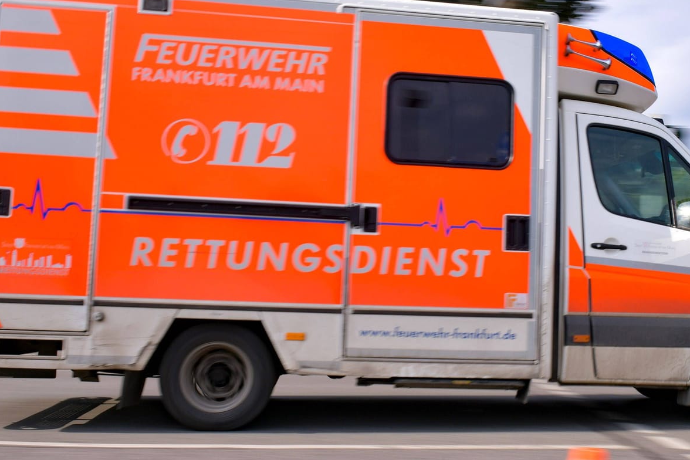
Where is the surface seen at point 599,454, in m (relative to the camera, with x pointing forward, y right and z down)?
(2.60, 0.75, 0.66)

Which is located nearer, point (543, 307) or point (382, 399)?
point (543, 307)

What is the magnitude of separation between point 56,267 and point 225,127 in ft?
5.02

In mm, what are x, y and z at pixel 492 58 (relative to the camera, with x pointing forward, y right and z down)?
(6742, 1107, -1284)

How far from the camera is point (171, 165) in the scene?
6.54m

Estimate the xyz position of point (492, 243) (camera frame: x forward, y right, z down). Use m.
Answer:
(6.65, 1.09, 0.10)

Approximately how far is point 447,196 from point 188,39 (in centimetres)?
217

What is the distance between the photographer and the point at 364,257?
659cm

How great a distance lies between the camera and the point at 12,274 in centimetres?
649

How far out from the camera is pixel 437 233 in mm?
6614

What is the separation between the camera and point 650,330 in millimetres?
6847

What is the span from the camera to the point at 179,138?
6.54m

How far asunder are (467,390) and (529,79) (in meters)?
3.50

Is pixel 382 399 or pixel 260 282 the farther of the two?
pixel 382 399

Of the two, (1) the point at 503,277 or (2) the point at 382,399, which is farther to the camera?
(2) the point at 382,399

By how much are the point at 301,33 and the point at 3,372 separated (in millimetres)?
3205

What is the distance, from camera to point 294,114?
6611 millimetres

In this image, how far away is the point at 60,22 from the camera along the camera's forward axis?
258 inches

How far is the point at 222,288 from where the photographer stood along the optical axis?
21.5 feet

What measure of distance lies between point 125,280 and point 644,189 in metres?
4.00

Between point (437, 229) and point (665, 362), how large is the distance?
2118mm
